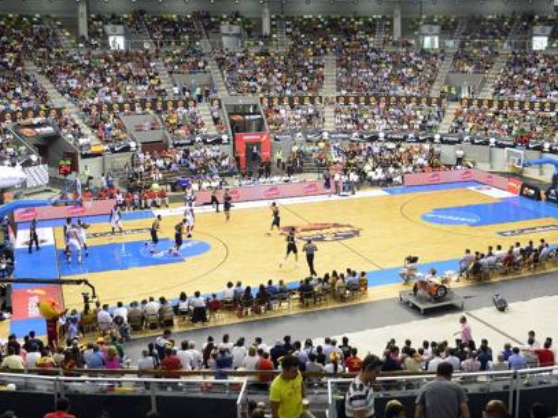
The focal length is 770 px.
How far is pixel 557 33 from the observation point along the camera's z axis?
62267 millimetres

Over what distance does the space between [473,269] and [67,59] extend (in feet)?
133

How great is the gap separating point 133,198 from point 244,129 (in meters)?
14.2

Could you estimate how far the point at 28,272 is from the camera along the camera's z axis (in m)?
31.3

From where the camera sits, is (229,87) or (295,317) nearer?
(295,317)

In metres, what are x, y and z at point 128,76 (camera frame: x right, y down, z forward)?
(-11.16, -9.89, 58.27)

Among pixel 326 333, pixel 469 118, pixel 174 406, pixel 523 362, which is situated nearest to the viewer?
pixel 174 406

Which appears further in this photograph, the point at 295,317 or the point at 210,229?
the point at 210,229

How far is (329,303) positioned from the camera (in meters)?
26.3

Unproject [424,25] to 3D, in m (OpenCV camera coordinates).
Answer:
(12.74, -16.13, 66.83)

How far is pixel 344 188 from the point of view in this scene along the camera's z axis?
45.0 meters

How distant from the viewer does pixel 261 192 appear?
4414 centimetres

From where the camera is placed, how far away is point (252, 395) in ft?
47.4

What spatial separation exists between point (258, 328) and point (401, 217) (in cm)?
1598

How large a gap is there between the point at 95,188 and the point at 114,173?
3.02m

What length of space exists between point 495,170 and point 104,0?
35559 mm

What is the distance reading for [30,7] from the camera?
6334cm

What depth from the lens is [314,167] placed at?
166 feet

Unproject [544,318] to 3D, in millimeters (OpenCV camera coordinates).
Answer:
(8371, 3460, 23766)

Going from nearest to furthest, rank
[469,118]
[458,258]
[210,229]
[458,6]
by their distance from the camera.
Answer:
[458,258] < [210,229] < [469,118] < [458,6]

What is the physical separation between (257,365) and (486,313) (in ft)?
37.3

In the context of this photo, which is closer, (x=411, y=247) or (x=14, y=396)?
(x=14, y=396)

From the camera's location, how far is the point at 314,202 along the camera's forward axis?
42.9m
